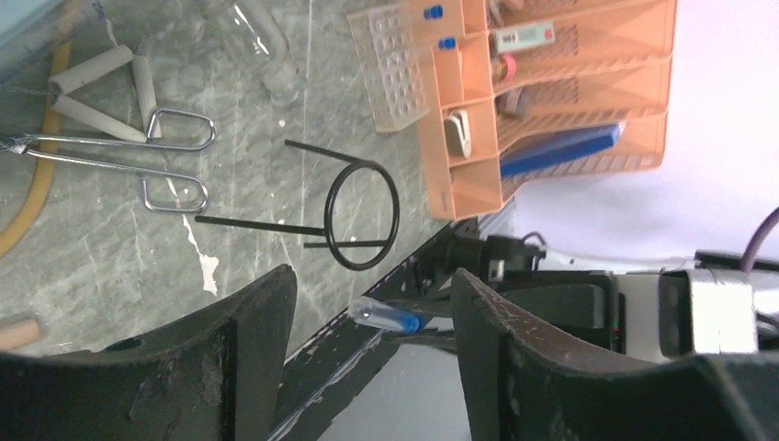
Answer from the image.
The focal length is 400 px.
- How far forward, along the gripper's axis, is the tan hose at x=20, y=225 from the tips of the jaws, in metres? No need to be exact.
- Roughly 0.06 m.
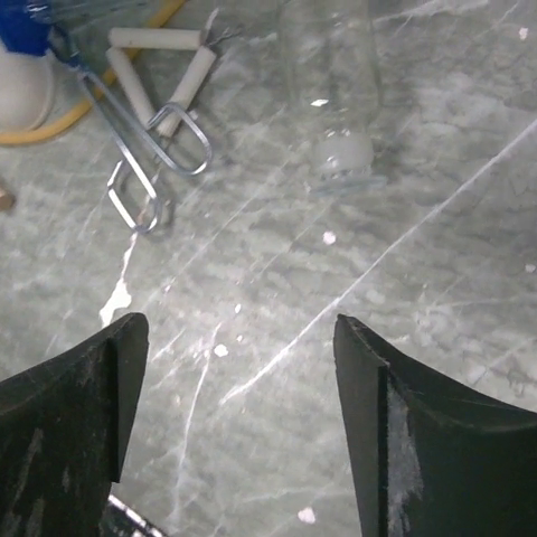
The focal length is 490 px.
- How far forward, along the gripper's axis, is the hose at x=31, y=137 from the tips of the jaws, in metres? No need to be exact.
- Roughly 0.20 m.
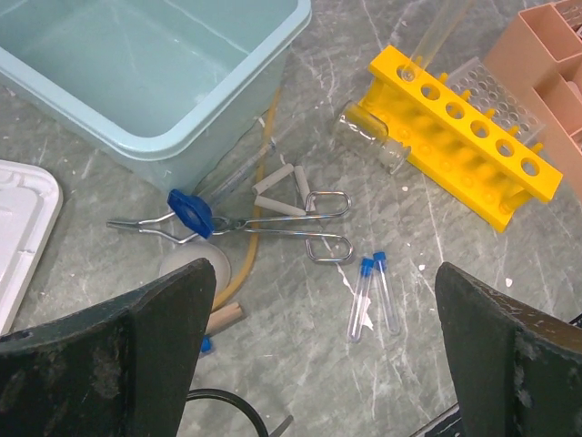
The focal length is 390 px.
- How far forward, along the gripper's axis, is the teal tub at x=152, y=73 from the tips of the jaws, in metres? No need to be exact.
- Roughly 0.33 m.
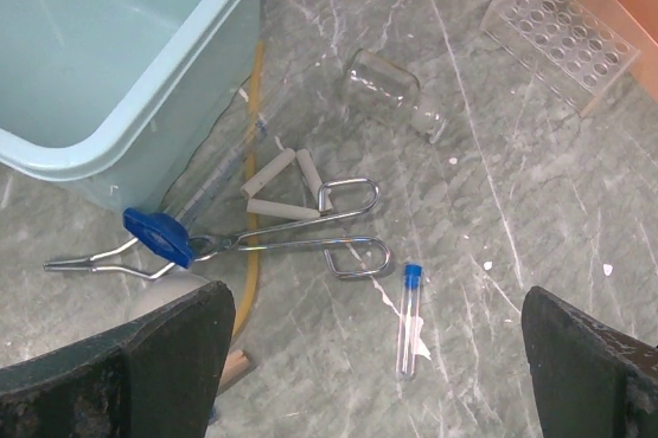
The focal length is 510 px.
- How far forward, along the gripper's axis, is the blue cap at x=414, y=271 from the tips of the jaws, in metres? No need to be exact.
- Roughly 0.14 m.
